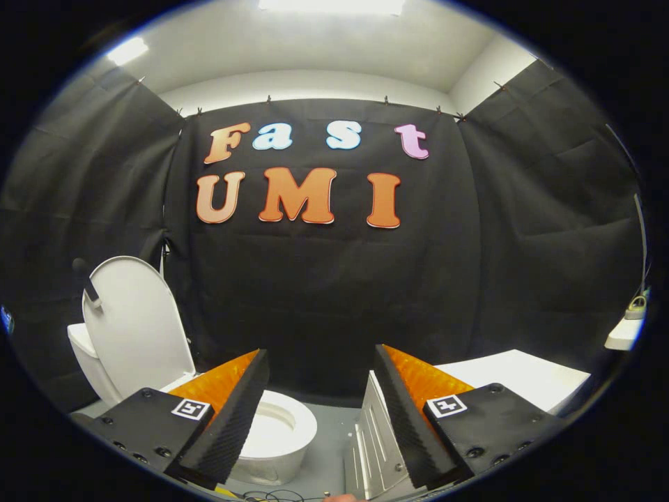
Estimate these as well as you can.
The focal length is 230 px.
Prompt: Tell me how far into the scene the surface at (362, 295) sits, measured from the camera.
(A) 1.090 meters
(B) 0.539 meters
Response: A

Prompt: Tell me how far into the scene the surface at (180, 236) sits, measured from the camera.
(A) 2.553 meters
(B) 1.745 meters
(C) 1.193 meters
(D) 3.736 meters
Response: C

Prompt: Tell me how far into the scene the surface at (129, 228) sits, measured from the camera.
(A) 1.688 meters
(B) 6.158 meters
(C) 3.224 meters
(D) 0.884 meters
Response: D

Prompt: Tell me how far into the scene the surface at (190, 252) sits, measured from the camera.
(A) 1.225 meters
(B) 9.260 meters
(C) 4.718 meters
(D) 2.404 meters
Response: A

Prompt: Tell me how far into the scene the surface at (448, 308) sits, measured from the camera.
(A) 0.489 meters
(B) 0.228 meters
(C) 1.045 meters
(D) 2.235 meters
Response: C

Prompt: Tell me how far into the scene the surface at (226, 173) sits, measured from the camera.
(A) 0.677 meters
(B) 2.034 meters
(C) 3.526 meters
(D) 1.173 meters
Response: D

